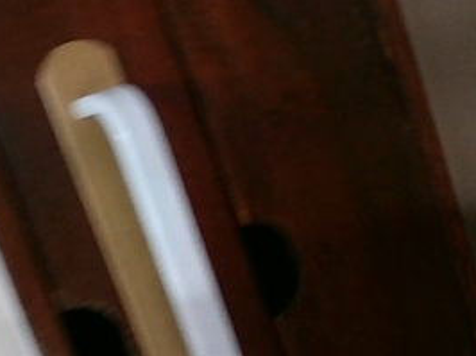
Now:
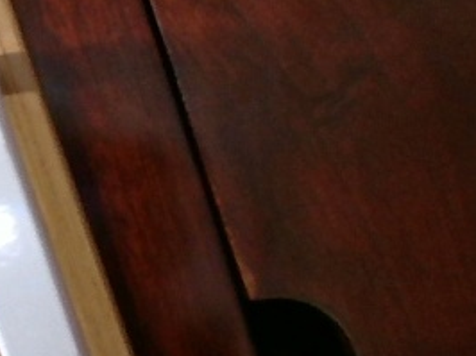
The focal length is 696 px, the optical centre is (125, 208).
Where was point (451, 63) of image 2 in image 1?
[331, 92]
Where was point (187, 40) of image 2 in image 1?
[204, 80]
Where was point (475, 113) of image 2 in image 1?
[343, 118]
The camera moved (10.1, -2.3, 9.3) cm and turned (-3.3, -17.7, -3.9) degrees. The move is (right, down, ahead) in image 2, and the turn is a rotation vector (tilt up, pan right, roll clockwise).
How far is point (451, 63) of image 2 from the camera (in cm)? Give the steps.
Match in image 1: (331, 92)
Lens distortion: small
Corrected for the turn = (331, 92) rotated by (3.3, 17.7, 3.9) degrees = (613, 53)
Disparity in x = 613 - 451 = 162 px
Pixels from centre = 613 - 125 = 488 px
Depth = (focal length * move right - pixels from centre * move ahead) / disparity = (696 * 10.1 - 488 * 9.3) / 162 = (7029.6 - 4538.4) / 162 = 2491.2 / 162 = 15.4 cm
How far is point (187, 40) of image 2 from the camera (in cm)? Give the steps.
Match in image 1: (204, 80)
Lens distortion: small
Corrected for the turn = (204, 80) rotated by (3.3, 17.7, 3.9) degrees = (451, 38)
Disparity in x = 451 - 187 = 264 px
Pixels from centre = 451 - 125 = 326 px
Depth = (focal length * move right - pixels from centre * move ahead) / disparity = (696 * 10.1 - 326 * 9.3) / 264 = (7029.6 - 3031.8) / 264 = 3997.8 / 264 = 15.1 cm
